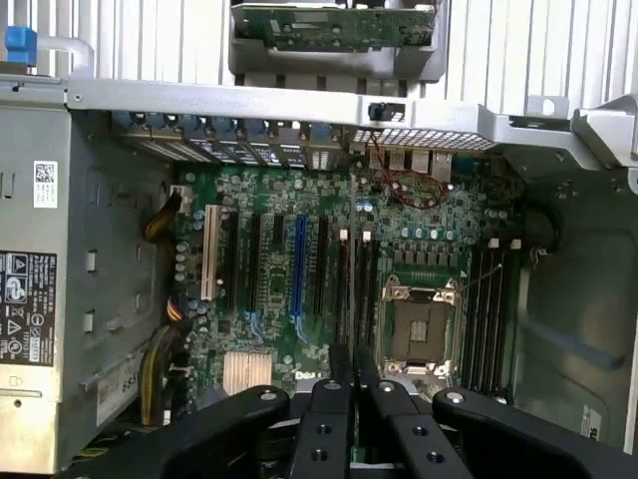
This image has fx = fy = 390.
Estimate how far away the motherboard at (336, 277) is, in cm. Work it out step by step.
Physical size ~ 31.6 cm
Opposite edges: (173, 282), (512, 273)
Size in the image = sqrt((512 - 173)**2 + (282 - 273)**2) = 339 px
Distance = focal length * physical size / size in the image = 390 * 31.6 / 339 = 36.4 cm
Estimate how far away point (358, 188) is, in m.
0.363
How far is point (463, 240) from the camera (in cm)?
36.5
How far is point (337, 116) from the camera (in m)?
0.212
